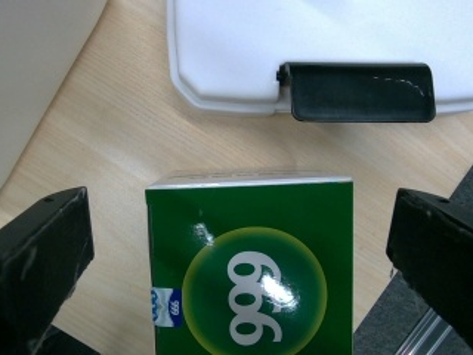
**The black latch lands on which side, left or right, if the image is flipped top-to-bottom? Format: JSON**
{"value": "right"}

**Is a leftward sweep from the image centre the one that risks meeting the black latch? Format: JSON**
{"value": "no"}

